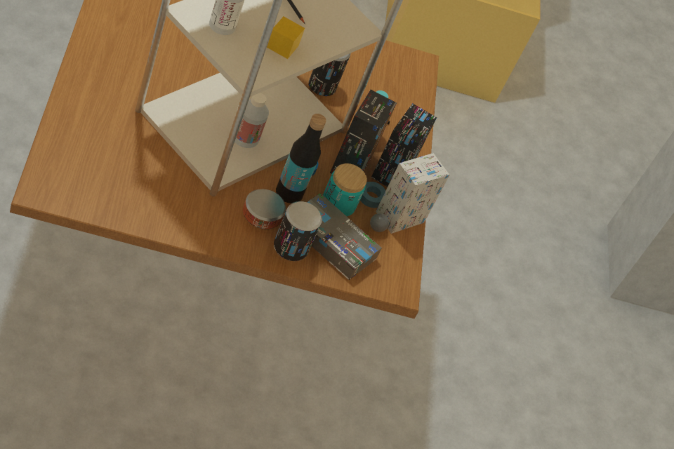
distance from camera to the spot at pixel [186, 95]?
9.5 feet

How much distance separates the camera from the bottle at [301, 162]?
8.9 feet

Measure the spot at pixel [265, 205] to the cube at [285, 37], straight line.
1.2 feet

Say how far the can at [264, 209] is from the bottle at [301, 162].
0.4 feet

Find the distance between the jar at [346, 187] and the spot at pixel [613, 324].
5.1 feet

